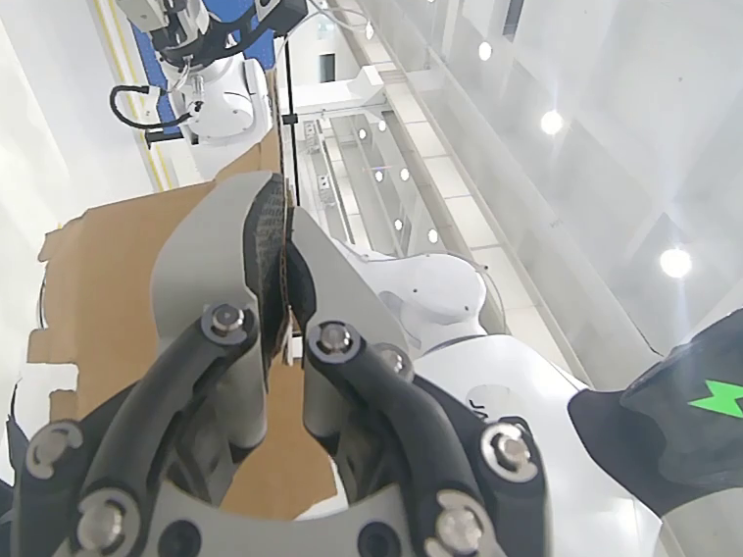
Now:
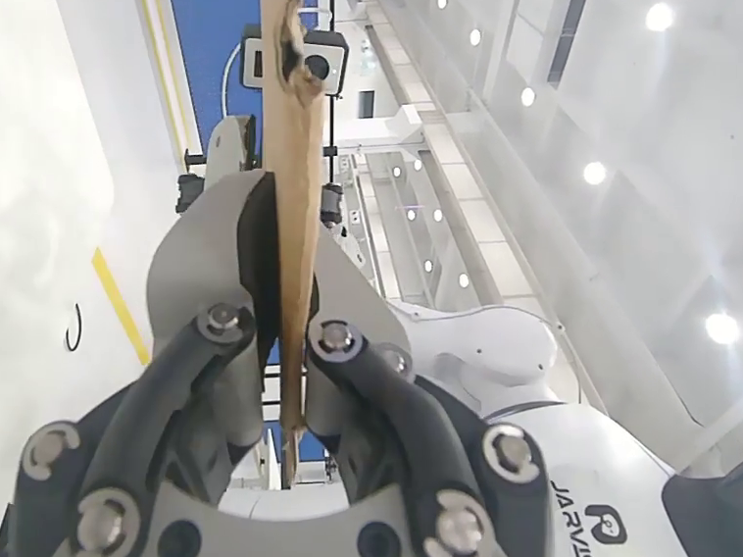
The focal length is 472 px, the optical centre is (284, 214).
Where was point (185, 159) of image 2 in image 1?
[146, 137]
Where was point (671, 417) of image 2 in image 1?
[632, 348]
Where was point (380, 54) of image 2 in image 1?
[338, 15]
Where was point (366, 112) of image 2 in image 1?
[327, 76]
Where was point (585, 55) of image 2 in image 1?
[538, 6]
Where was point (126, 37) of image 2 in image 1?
[75, 16]
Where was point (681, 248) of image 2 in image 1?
[635, 189]
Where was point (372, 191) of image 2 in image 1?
[339, 155]
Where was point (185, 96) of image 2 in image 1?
[142, 72]
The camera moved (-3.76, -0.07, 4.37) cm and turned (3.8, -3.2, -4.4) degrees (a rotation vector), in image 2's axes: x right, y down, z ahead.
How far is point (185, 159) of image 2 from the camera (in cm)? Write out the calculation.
Same point in image 1: (146, 137)
Lens distortion: small
Without the rotation = (146, 137) rotated by (-3.8, 3.2, 4.4) degrees = (180, 161)
Shift in x = 180 - 185 = -5 px, too small to triangulate
Depth by eye ≈ 363.8 cm
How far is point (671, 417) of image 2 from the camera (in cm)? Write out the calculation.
Same point in image 1: (632, 348)
Lens distortion: too large to triangulate
Depth by eye ≈ 376.3 cm
